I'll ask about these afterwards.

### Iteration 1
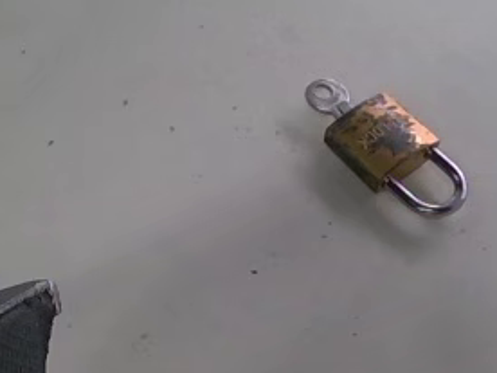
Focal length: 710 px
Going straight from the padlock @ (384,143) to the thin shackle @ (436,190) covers 1.8 centimetres.
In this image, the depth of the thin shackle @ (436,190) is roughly 18.9 centimetres.
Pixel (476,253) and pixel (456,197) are 1.7 centimetres apart.

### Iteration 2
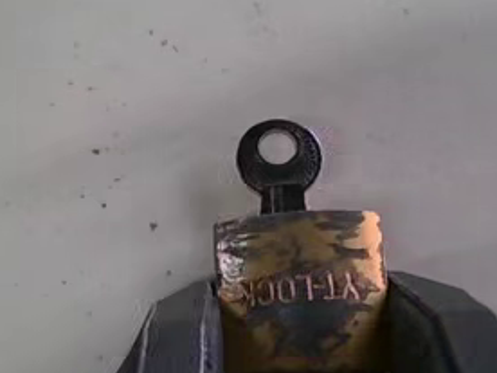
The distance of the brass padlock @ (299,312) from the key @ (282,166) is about 2.8 centimetres.
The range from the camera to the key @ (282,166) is 11.2 centimetres.
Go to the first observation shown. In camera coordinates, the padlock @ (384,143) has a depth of 19.1 centimetres.

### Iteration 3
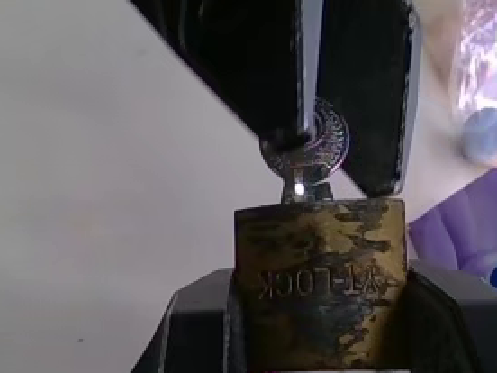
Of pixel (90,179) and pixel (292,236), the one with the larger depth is pixel (90,179).
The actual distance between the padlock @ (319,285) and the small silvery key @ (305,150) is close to 2.1 centimetres.
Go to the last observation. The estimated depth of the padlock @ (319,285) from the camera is 9.4 centimetres.
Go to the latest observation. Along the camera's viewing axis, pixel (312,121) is 10.2 centimetres out.
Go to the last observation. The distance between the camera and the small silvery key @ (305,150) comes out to 10.4 centimetres.
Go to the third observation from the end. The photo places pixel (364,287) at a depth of 17.2 centimetres.
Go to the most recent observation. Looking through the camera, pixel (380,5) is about 11.4 centimetres away.
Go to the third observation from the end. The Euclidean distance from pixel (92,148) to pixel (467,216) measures 10.3 centimetres.
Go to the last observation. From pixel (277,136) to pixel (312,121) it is 0.5 centimetres.
